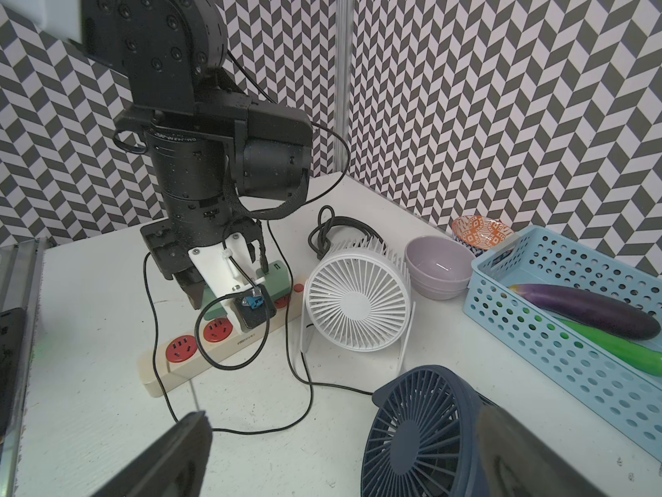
d(the spot at pixel column 108, row 267, the spot at pixel column 268, row 428) (centimeters): 41.4
range to the spot at pixel column 110, row 380 (centimeters): 32.5
camera depth of the spot at pixel column 108, row 267 (centimeters): 48.7
the spot at pixel column 110, row 380 distance from the spot at pixel column 203, row 430 (centimeters): 34.1
nearer of the spot at pixel column 268, row 428 and the spot at pixel column 203, row 430: spot at pixel column 203, row 430
